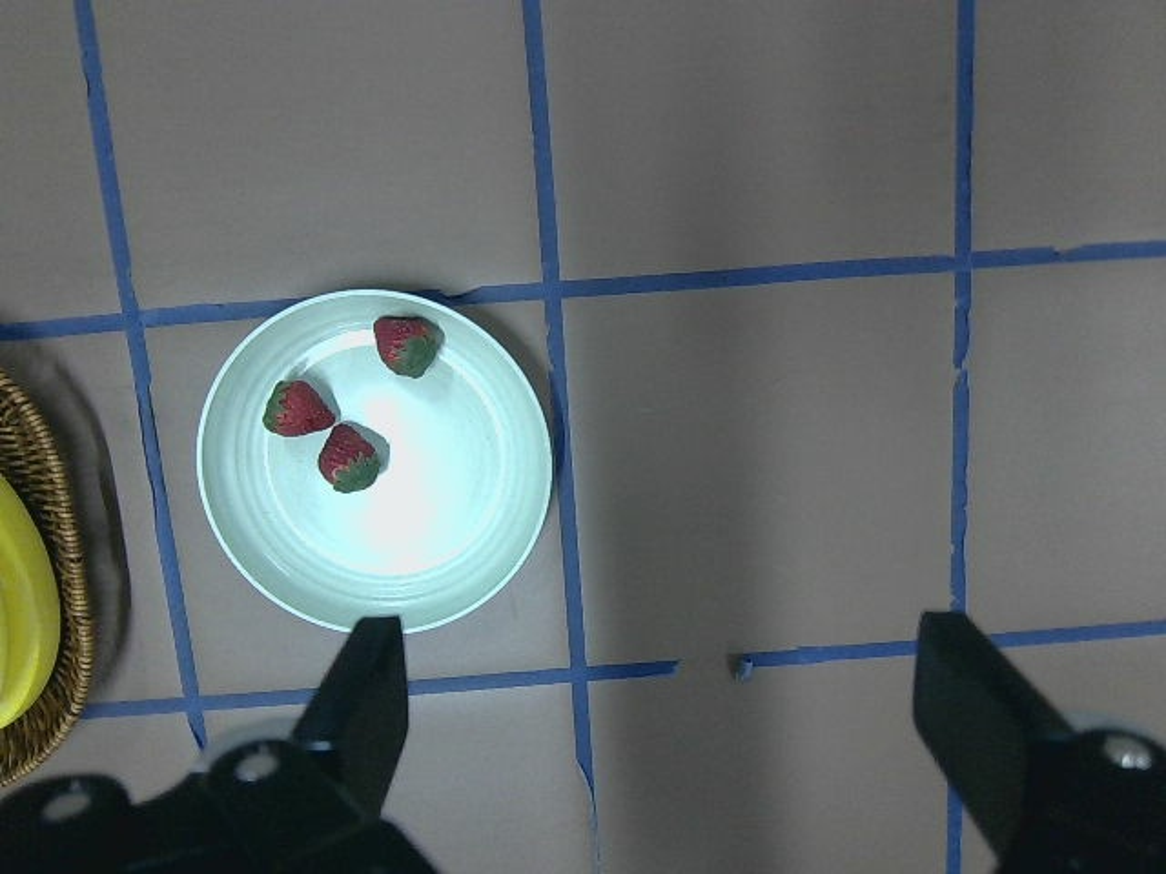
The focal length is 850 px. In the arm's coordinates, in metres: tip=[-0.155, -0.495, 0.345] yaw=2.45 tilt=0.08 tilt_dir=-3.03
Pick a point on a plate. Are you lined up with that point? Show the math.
Plate: pixel (419, 547)
Spot straight below the gripper: (599, 414)
Error right in the picture ≈ -0.107 m
Error up in the picture ≈ -0.077 m
Picture right, in the arm's axes = (cos(yaw), sin(yaw)) = (cos(2.45), sin(2.45)) = (-0.770, 0.638)
Picture up, in the arm's axes = (-sin(yaw), cos(yaw)) = (-0.638, -0.770)
Move = error right × picture right + error up × picture up = -0.107 × (-0.770, 0.638) + (-0.077) × (-0.638, -0.770) = (0.132, -0.009) m
Goal = tip + move = (-0.155, -0.495) + (0.132, -0.009) = (-0.023, -0.504) m
Length of the move = √(0.132² + (-0.009)²) = 0.132 m
Lined up (within 0.02 m)? 0.132 ≥ 0.02, so no
